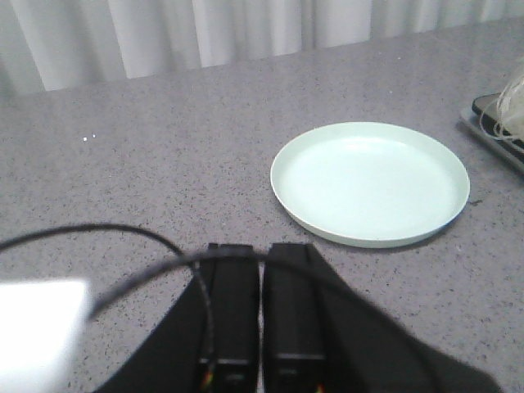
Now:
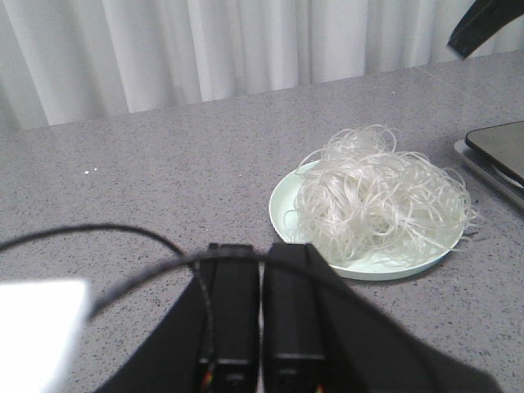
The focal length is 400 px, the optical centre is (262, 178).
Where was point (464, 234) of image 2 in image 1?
[468, 202]
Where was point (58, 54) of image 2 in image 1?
[52, 16]
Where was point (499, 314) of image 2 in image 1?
[500, 282]
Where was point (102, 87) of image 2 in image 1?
[99, 51]
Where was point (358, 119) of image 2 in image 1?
[362, 85]
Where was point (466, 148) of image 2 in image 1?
[472, 115]
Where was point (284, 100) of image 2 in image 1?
[286, 66]
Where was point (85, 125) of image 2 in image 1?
[82, 91]
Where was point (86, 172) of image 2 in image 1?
[84, 138]
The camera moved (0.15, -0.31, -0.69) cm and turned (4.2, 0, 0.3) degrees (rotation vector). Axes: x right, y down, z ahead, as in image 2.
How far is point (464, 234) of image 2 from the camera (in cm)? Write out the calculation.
In image 1: (468, 202)
Lens distortion: small
Corrected for the turn = (468, 202) rotated by (-4.2, 0, -0.3) degrees = (470, 231)
Disparity in x = 470 - 464 = 6 px, too small to triangulate
Depth ~ 37.7 cm
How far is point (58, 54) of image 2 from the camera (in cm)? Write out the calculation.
In image 1: (52, 16)
Lens distortion: small
Corrected for the turn = (52, 16) rotated by (-4.2, 0, -0.3) degrees = (57, 50)
Disparity in y = 50 - 54 = -4 px, too small to triangulate
Depth ~ 64.0 cm
